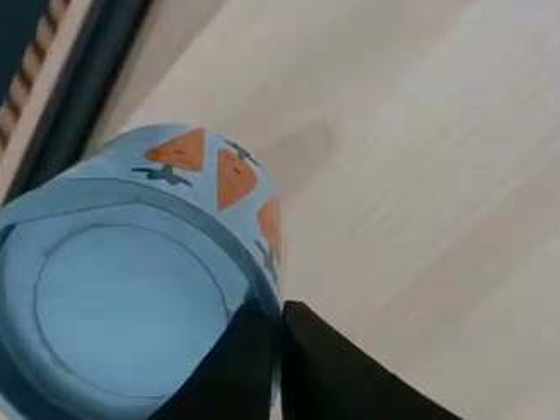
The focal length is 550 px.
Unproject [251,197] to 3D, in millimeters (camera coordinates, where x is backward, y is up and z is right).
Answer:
(-122, 3, -7)

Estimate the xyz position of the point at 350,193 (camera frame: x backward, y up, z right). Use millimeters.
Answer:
(-218, 6, 27)

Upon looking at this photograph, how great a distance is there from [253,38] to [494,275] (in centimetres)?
12.9

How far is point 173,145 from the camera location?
124mm

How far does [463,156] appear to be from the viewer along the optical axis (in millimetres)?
215

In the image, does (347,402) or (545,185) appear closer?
(347,402)

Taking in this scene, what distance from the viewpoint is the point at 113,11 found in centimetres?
23.1

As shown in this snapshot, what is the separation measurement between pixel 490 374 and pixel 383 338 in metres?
0.04

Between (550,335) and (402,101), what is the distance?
10.7 centimetres

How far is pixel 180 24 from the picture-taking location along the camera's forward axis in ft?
0.79

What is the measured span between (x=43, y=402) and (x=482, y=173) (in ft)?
0.56

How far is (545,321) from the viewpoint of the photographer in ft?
0.73

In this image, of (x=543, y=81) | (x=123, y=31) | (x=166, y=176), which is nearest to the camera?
(x=166, y=176)

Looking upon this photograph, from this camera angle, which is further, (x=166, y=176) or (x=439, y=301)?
(x=439, y=301)

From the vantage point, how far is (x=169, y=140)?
0.13 meters

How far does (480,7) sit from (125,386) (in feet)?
0.58

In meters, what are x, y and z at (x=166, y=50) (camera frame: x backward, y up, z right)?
(-0.238, 0.069, -0.050)

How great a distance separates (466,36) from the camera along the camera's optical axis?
209mm

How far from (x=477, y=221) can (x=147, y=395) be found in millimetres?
148

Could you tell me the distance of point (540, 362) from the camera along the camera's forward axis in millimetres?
225

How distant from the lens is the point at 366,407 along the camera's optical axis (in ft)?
0.22

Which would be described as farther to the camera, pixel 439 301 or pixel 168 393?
pixel 439 301

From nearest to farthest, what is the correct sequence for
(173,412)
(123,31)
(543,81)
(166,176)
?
(173,412) < (166,176) < (543,81) < (123,31)
